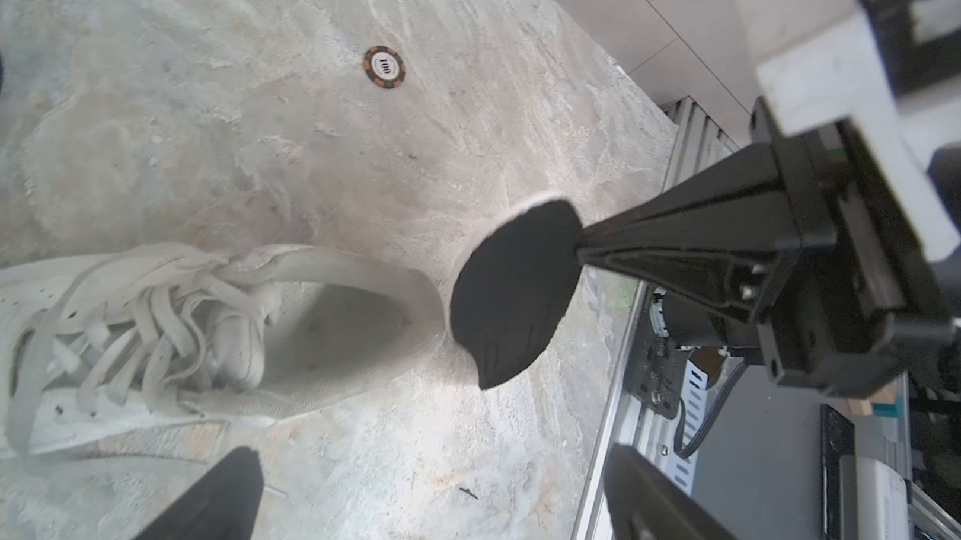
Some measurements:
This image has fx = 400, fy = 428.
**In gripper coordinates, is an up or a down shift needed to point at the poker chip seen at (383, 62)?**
up

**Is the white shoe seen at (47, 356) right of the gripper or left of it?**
left

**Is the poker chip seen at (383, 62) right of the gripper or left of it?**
left

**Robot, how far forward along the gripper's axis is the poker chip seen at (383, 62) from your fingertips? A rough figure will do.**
approximately 0.34 m

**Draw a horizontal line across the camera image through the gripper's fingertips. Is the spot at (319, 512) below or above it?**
below

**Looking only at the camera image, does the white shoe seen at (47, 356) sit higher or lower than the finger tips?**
higher

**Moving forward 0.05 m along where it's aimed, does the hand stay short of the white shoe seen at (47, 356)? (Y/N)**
Y

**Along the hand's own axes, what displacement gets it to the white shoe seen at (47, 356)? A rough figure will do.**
0.18 m left, then 0.04 m down, then 0.07 m forward

